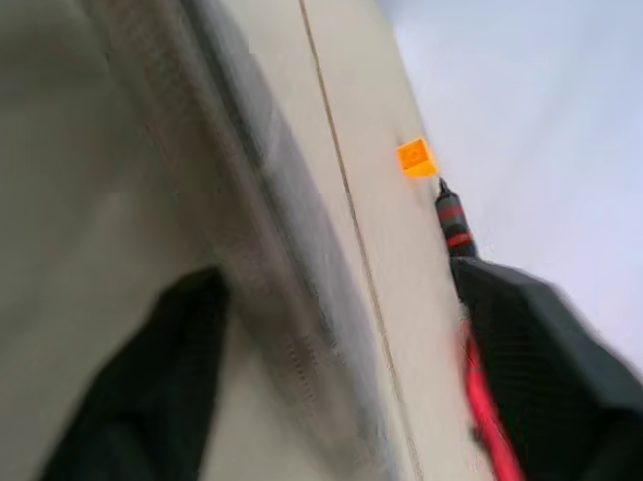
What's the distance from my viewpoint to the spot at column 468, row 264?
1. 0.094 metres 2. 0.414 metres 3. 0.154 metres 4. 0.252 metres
1.
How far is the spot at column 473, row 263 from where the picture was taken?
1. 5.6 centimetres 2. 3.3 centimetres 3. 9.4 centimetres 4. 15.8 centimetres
3.
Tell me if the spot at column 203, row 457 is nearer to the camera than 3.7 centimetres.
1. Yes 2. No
2.
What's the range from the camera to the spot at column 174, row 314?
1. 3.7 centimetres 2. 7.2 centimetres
2.
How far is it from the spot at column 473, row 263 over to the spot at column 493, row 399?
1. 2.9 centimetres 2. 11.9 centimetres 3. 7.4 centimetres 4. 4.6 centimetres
1.
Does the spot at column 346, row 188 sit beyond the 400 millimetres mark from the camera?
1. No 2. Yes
1.
